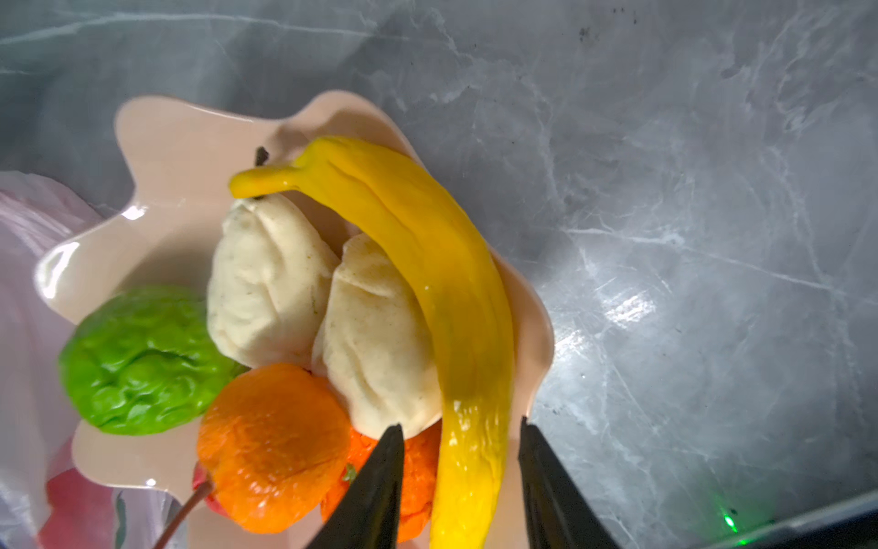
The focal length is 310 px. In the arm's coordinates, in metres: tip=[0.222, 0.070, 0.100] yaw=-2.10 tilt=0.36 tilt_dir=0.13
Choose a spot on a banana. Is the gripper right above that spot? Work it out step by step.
Banana: pixel (428, 266)
Going straight down, the gripper lands at: (461, 422)
Offset right in the picture ≈ -0.009 m
Offset up in the picture ≈ 0.051 m
Picture right, in the arm's axes = (cos(yaw), sin(yaw)) = (cos(-2.10), sin(-2.10)) = (-0.505, -0.863)
Picture up, in the arm's axes = (-sin(yaw), cos(yaw)) = (0.863, -0.505)
Move = offset right · picture right + offset up · picture up = -0.009 · (-0.505, -0.863) + 0.051 · (0.863, -0.505) = (0.049, -0.018) m
New position = tip + move = (0.222, 0.070) + (0.049, -0.018) = (0.271, 0.052) m
Length of the move = √(0.049² + (-0.018)²) = 0.052 m
Lined up (within 0.02 m)? 0.052 ≥ 0.02, so no
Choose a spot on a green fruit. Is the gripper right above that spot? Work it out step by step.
Green fruit: pixel (142, 362)
Going straight down, the gripper lands at: (461, 422)
Offset right in the picture ≈ -0.134 m
Offset up in the picture ≈ 0.006 m
Picture right, in the arm's axes = (cos(yaw), sin(yaw)) = (cos(-2.10), sin(-2.10)) = (-0.505, -0.863)
Picture up, in the arm's axes = (-sin(yaw), cos(yaw)) = (0.863, -0.505)
Move = offset right · picture right + offset up · picture up = -0.134 · (-0.505, -0.863) + 0.006 · (0.863, -0.505) = (0.073, 0.113) m
New position = tip + move = (0.222, 0.070) + (0.073, 0.113) = (0.295, 0.183) m
Length of the move = √(0.073² + 0.113²) = 0.135 m
Lined up (within 0.02 m)? 0.135 ≥ 0.02, so no
